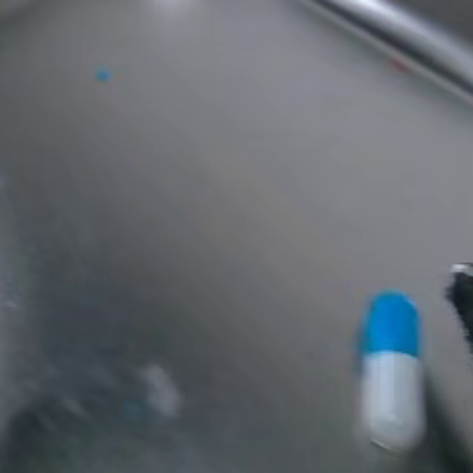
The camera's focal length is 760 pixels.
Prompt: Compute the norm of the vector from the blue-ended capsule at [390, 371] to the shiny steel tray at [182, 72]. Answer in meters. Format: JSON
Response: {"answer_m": 0.073}

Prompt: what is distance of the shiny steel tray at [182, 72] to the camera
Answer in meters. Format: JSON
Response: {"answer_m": 0.150}

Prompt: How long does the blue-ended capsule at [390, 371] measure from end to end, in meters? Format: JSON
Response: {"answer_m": 0.024}

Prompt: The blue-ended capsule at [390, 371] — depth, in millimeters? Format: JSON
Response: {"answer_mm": 106}

